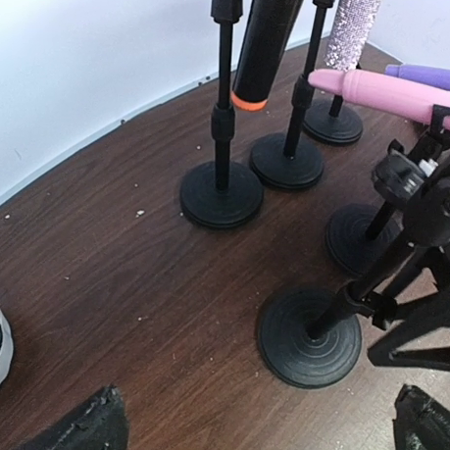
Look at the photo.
**Question:** Dragging the pink microphone at (404, 98) to the left in the image: away from the centre or toward the centre?
**Answer:** toward the centre

**Question:** If the pink microphone at (404, 98) had been mistakenly moved to exactly where the black microphone at (274, 13) is, which way would it need to go back in the image, left or right?
**Answer:** right

**Question:** In OpenGL-style texture coordinates with v = 0 at the bottom of the image, which has the greater v, the black microphone at (274, 13) or the pink microphone at (404, 98)?
**Answer:** the black microphone

